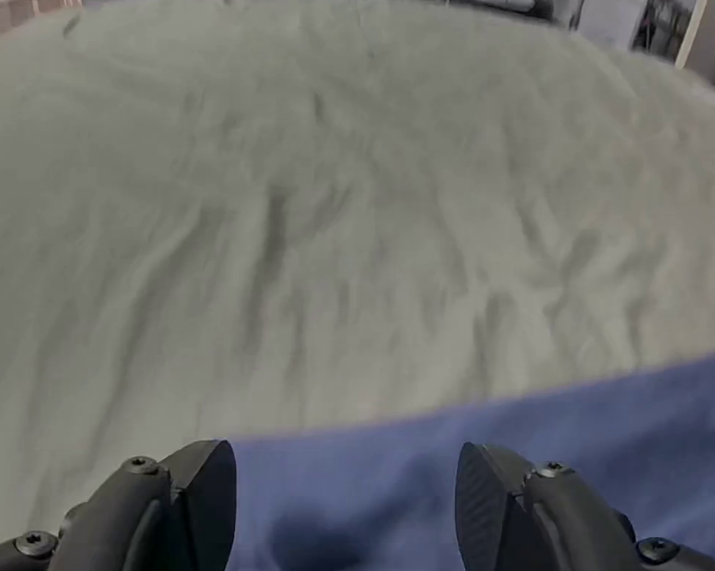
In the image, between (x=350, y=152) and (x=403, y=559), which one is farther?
(x=350, y=152)

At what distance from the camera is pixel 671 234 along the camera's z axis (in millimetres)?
335

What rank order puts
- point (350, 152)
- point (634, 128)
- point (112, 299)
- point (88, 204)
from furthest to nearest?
point (634, 128) → point (350, 152) → point (88, 204) → point (112, 299)

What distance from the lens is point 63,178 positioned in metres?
0.284

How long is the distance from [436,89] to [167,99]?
0.308m

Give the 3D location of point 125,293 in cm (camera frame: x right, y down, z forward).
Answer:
(-13.6, 0.6, 22.1)

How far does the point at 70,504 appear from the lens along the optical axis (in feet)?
0.470

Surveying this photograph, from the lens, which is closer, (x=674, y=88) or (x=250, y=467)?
(x=250, y=467)

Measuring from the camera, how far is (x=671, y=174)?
421 millimetres

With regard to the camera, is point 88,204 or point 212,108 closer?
point 88,204

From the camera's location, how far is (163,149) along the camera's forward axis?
321 mm

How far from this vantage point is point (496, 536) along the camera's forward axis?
0.086 meters

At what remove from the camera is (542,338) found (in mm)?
237

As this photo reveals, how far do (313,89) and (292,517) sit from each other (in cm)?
40.8

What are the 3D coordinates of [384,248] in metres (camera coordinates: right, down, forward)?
(0.018, -0.024, 0.270)

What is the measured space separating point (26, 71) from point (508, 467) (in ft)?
2.459

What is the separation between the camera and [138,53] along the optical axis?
1.565 feet

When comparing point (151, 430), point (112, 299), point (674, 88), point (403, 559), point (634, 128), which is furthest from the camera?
point (674, 88)

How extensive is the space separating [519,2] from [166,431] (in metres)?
3.032

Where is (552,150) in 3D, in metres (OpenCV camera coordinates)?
(0.208, -0.140, 0.398)

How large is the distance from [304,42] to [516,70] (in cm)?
32.4

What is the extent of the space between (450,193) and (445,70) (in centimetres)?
29.2

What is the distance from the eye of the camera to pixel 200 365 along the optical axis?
0.200 metres
